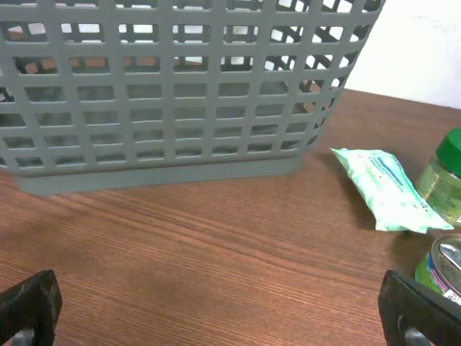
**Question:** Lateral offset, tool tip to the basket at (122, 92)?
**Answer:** The left-right offset of the basket at (122, 92) with respect to the end effector is 7.9 cm left.

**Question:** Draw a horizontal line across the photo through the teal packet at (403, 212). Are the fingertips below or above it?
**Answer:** The fingertips appear below the teal packet at (403, 212) in the photo.

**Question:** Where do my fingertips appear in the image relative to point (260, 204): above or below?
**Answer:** In the image, the fingertips are below point (260, 204).

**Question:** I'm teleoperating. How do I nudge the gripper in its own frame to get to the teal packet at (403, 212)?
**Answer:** The fingertips will meet the teal packet at (403, 212) after a gripper-frame move of 17.6 cm right, 9.0 cm down and 18.7 cm forward.

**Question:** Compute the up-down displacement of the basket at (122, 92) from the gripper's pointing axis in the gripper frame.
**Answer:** The gripper's vertical error to the basket at (122, 92), expressed in its own frame, is 2.6 cm up.

